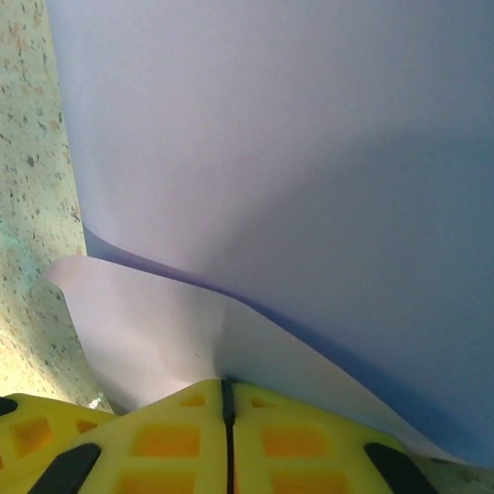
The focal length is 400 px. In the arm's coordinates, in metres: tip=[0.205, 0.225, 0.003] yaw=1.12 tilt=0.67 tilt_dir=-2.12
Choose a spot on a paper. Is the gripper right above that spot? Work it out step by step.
Paper: pixel (307, 154)
Where the gripper would land: (233, 399)
Error right in the image ≈ 0.015 m
Error up in the image ≈ 0.057 m
Image right, in the arm's axes = (cos(yaw), sin(yaw)) = (cos(1.12), sin(1.12)) = (0.436, 0.900)
Image up, in the arm's axes = (-sin(yaw), cos(yaw)) = (-0.900, 0.436)
Move = error right × image right + error up × image up = 0.015 × (0.436, 0.900) + 0.057 × (-0.900, 0.436) = (-0.045, 0.038) m
Goal = tip + move = (0.205, 0.225) + (-0.045, 0.038) = (0.160, 0.263) m
Length of the move = √((-0.045)² + 0.038²) = 0.059 m
Lined up (within 0.02 m)? 0.059 ≥ 0.02, so no
